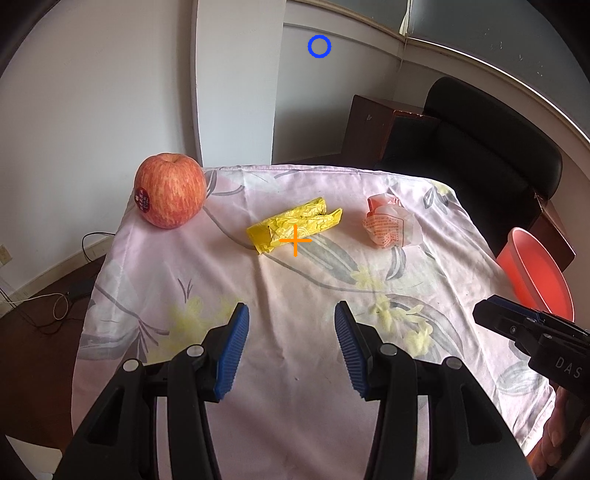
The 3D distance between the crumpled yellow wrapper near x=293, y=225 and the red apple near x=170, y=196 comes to 12.0 cm.
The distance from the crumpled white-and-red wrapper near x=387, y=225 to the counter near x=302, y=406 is 17.9 cm.
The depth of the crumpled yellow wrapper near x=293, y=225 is 19.4 cm.
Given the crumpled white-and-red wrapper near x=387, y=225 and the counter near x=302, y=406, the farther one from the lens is the crumpled white-and-red wrapper.
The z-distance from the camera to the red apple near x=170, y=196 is 18.7 cm.
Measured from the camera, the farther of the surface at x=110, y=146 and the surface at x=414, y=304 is the surface at x=110, y=146.
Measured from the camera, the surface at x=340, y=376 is 14.7 cm away.
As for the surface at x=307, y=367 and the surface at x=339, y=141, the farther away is the surface at x=339, y=141.
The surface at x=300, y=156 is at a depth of 120.9 cm.
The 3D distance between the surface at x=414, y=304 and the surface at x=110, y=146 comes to 89.3 cm.
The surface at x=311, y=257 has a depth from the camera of 22.0 cm.
